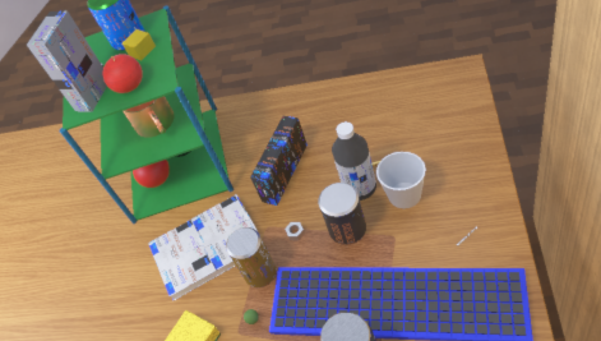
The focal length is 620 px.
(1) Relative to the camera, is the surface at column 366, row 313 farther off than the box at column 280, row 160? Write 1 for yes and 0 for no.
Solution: 0
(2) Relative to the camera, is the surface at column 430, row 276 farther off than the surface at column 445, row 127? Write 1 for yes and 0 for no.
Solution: 0
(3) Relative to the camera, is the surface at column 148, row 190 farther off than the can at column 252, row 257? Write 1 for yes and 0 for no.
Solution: 1
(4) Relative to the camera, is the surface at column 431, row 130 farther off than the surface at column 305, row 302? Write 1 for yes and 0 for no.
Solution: 1
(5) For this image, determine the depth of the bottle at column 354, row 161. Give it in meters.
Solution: 1.16 m, roughly.
